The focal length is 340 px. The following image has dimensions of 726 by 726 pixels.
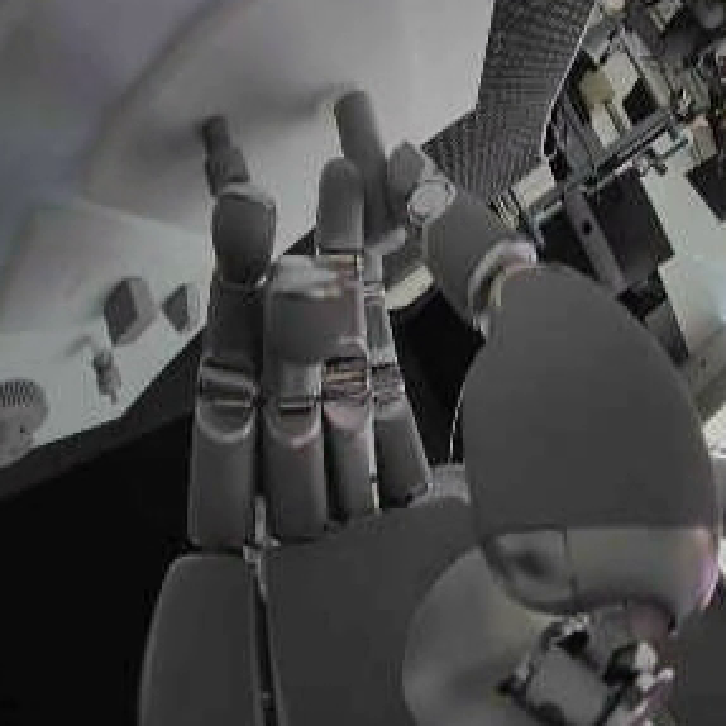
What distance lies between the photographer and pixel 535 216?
3.257ft

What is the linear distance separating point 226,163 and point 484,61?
0.161 m

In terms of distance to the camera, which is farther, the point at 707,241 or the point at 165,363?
the point at 707,241

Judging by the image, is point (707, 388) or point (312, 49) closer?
point (312, 49)

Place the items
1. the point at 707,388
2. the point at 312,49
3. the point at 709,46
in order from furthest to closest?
1. the point at 707,388
2. the point at 709,46
3. the point at 312,49

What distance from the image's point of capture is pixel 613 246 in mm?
907

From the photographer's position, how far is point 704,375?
209.5 centimetres

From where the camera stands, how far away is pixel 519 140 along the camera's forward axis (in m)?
0.323

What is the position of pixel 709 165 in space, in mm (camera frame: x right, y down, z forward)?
(2658, -1175, 1473)

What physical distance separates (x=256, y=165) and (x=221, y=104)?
40 millimetres

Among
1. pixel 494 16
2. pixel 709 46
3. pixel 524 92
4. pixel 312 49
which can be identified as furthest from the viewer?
pixel 709 46

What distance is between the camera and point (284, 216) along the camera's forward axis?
18.8 centimetres

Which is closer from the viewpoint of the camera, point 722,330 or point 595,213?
point 595,213

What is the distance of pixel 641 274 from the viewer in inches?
33.80

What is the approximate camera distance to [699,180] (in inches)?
61.50

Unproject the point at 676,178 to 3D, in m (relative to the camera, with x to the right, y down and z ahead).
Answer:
(2.991, -1.377, 2.071)

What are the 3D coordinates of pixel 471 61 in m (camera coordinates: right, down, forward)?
(0.055, -0.134, 0.148)

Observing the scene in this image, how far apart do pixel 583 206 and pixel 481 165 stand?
0.857 meters

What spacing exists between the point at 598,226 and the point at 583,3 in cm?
101.8

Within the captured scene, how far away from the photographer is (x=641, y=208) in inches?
32.97

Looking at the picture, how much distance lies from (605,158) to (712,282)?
9.942 ft

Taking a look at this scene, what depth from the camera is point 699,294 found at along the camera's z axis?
225.0cm

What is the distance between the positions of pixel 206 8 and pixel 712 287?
415.3 centimetres
